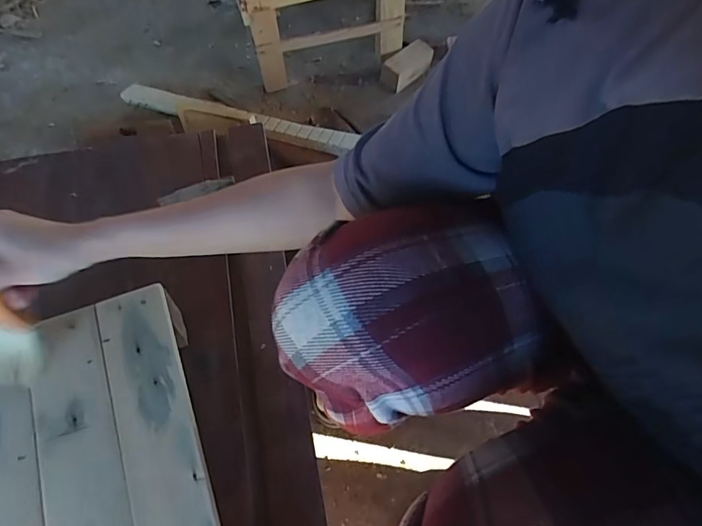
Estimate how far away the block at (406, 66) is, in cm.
101.2
